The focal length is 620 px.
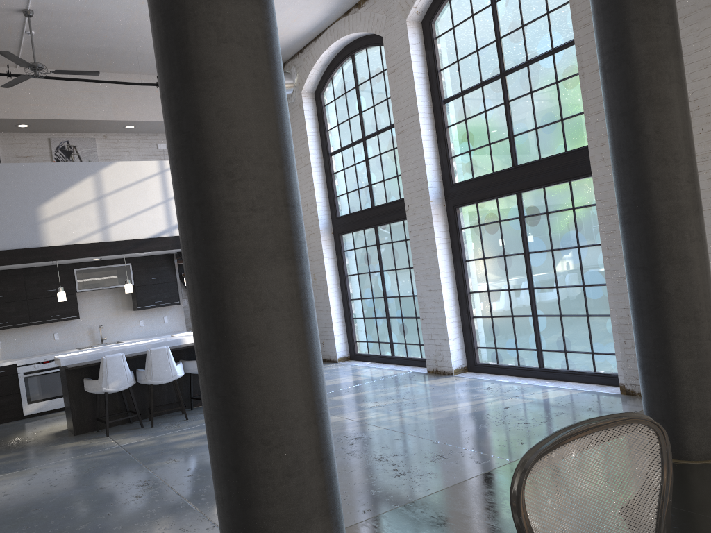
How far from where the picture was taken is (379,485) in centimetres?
441

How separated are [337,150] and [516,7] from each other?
4.21m

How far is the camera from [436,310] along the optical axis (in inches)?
326

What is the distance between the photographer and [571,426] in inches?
61.5

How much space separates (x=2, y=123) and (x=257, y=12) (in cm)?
905

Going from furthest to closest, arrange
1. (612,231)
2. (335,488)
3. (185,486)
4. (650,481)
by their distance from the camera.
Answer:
(612,231), (185,486), (335,488), (650,481)

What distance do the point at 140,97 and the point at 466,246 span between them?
6.38 m

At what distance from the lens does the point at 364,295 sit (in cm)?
1035

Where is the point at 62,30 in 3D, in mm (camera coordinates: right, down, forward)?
(-4094, -3432, 8592)

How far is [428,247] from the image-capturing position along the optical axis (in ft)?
27.1

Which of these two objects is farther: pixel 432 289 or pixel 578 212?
pixel 432 289

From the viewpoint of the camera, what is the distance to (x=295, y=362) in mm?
2448

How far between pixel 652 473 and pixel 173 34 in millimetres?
2241

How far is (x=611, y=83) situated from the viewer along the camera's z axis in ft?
13.8

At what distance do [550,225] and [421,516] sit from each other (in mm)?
4162

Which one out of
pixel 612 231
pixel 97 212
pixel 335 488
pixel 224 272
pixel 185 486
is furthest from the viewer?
pixel 97 212

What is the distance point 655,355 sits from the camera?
164 inches

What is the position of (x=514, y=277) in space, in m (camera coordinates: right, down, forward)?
(1.93, 0.02, 7.47)

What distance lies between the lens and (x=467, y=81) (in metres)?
7.75

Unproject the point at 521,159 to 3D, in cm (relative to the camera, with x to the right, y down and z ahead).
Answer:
(194, -135, 716)

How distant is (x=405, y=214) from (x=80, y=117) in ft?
18.4

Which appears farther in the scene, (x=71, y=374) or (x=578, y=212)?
(x=71, y=374)

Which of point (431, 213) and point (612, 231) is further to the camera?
point (431, 213)
